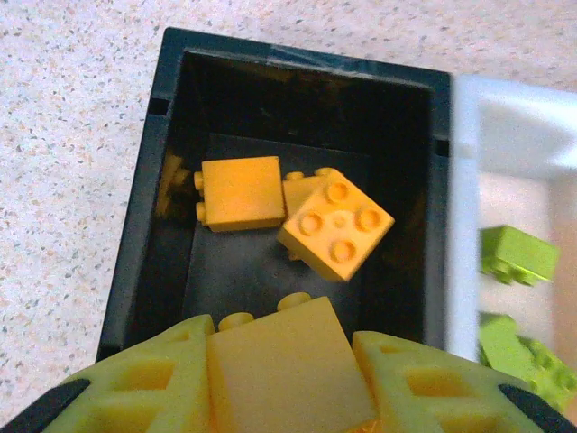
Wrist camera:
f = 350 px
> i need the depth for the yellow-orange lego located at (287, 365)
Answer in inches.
2.8
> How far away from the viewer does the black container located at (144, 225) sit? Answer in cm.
12.3
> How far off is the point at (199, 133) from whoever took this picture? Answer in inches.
7.1
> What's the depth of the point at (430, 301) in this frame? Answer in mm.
128
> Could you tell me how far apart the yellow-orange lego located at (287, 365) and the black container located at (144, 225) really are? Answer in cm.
7.7
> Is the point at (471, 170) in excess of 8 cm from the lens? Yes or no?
Yes.
